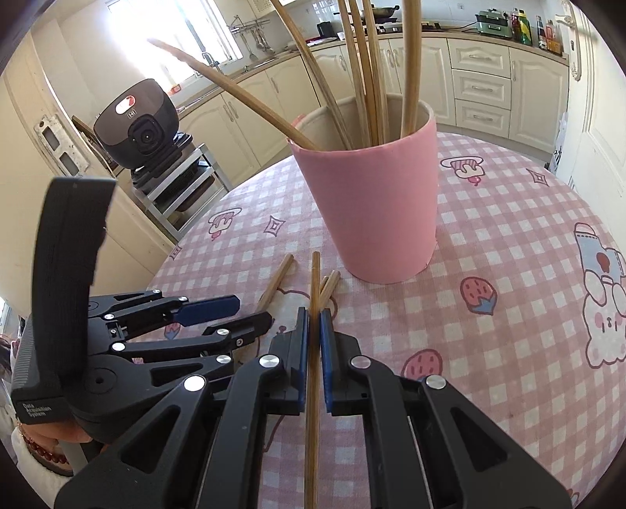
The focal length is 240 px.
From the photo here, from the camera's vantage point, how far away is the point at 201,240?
0.941ft

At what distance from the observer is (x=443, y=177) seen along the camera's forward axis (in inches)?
8.35

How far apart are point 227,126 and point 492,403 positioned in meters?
1.726

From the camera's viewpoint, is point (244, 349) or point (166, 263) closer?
point (244, 349)

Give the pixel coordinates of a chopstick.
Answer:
[313, 352]

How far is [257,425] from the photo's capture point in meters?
0.051

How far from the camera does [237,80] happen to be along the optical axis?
4.182 ft

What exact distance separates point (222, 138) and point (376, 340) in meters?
1.612

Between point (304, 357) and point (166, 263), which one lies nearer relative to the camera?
point (304, 357)

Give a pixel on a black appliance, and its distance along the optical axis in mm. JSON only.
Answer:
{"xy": [141, 125], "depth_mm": 542}

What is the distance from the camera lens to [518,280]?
0.128m

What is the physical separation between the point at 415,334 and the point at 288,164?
276 millimetres

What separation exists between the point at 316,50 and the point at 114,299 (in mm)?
2122

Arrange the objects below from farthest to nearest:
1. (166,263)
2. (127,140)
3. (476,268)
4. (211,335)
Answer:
1. (127,140)
2. (166,263)
3. (476,268)
4. (211,335)

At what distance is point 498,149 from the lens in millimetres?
208

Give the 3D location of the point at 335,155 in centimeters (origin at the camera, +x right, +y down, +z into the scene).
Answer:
(1.0, -4.1, 9.4)

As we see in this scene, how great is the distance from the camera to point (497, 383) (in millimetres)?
98

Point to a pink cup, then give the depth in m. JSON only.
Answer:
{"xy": [376, 204], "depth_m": 0.111}

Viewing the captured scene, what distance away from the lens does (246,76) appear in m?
1.308

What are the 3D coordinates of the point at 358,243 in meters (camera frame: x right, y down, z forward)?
(0.028, -0.007, 0.144)
